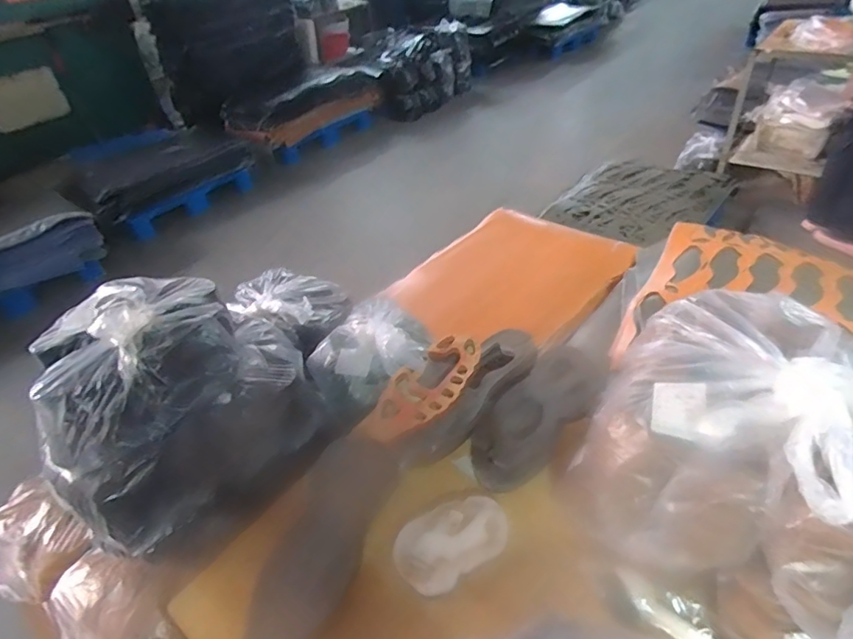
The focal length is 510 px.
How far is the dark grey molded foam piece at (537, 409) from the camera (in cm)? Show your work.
Endpoints: (589, 358), (477, 480)
Physical size ≈ 25.5 cm
Size in pixels = √((589 − 477)² + (480 − 358)²) = 166 px
Distance from the camera = focal length × physical size ÷ size in pixels = 510 × 25.5 ÷ 166 = 78.3 cm
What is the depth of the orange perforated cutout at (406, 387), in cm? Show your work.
Endpoints: (360, 435), (479, 344)
Physical size ≈ 23.1 cm
Size in pixels = √((479 − 360)² + (435 − 344)²) = 150 px
Distance from the camera = focal length × physical size ÷ size in pixels = 510 × 23.1 ÷ 150 = 78.5 cm
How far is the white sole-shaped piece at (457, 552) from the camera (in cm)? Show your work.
Endpoints: (401, 577), (498, 504)
Physical size ≈ 16.6 cm
Size in pixels = √((498 − 401)² + (577 − 504)²) = 121 px
Distance from the camera = focal length × physical size ÷ size in pixels = 510 × 16.6 ÷ 121 = 70.0 cm
